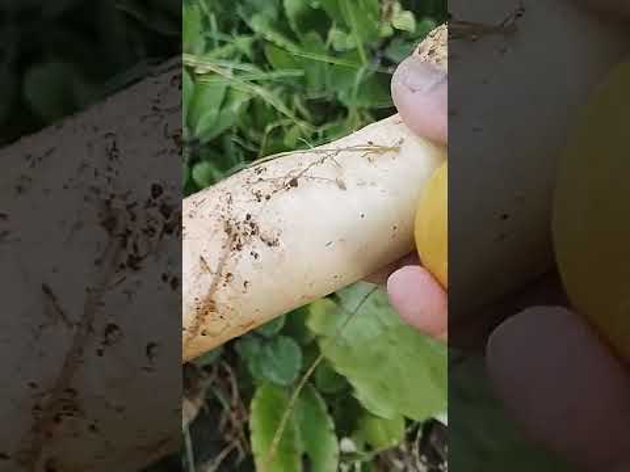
the broad green leaf at x=381, y=354 camera distance	53.6 cm.
distance between the yellow object at x=435, y=226 and the broad green leaf at x=381, y=354	5.8 cm.
the white radish at x=298, y=228 physical width	5.9 cm.
the yellow object at x=435, y=226 depth	52.0 cm.
